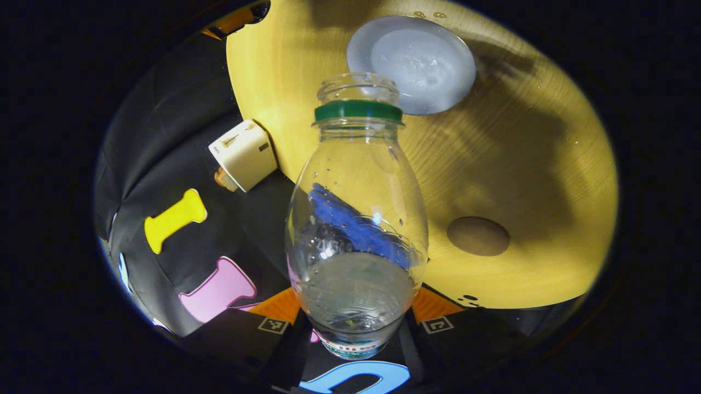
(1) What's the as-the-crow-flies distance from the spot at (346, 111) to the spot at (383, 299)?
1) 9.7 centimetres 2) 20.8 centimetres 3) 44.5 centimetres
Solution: 1
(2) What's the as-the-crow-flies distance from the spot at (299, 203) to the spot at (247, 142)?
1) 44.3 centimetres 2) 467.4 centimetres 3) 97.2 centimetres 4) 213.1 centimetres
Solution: 1
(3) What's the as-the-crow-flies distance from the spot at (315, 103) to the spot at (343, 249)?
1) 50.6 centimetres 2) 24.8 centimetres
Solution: 2
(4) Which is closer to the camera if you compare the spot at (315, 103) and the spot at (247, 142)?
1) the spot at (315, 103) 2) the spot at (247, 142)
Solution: 1
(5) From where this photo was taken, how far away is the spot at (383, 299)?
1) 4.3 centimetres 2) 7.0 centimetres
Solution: 2
